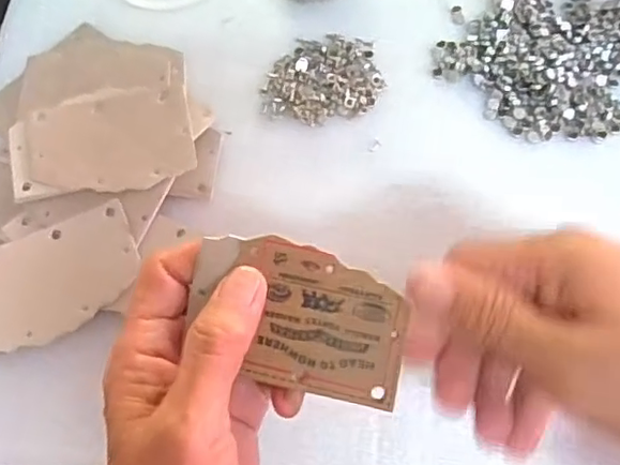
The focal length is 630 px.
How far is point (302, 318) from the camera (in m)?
0.24
